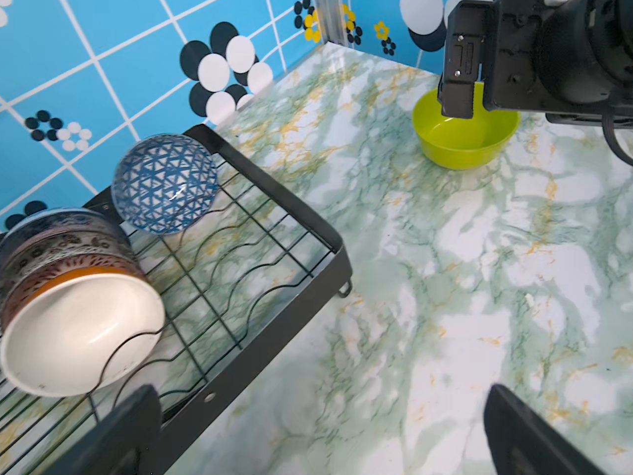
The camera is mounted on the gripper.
Operator: nearer the camera? the blue-and-white bowl at (x=165, y=184) or the white bowl at (x=80, y=336)
Robot: The white bowl
Operator: Distance of the blue-and-white bowl at (x=165, y=184) relative to the white bowl at (x=80, y=336)?
Robot: 17.1 centimetres
Operator: Tell which is farther away: the point at (x=37, y=47) or the point at (x=212, y=400).
Robot: The point at (x=37, y=47)
Operator: Estimate depth: the point at (x=177, y=217).
Robot: 41.5 centimetres
Operator: For this image, determine the depth of the point at (x=227, y=131).
Robot: 53.3 centimetres
Operator: Does the point at (x=158, y=13) appear closer to the camera than the point at (x=117, y=370) in this picture? (Y/N)
Robot: N
